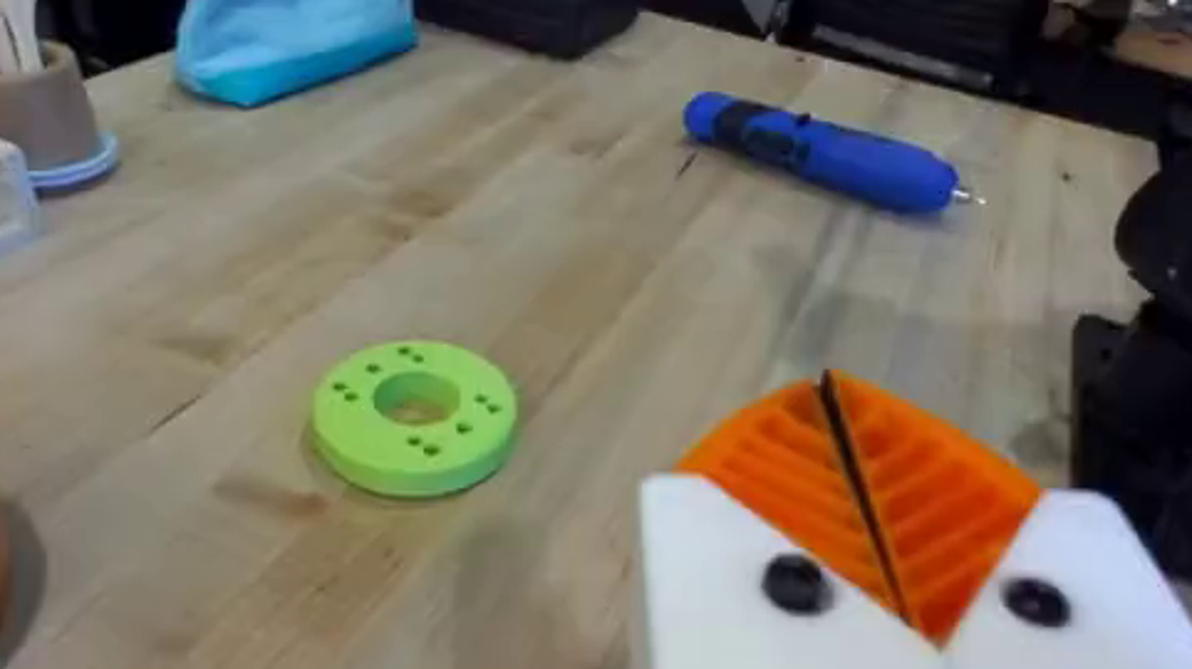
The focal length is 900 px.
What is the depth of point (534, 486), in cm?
39.1
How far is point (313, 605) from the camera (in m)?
0.33
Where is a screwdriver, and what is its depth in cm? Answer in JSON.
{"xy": [823, 149], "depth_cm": 64.9}
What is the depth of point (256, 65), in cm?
64.6
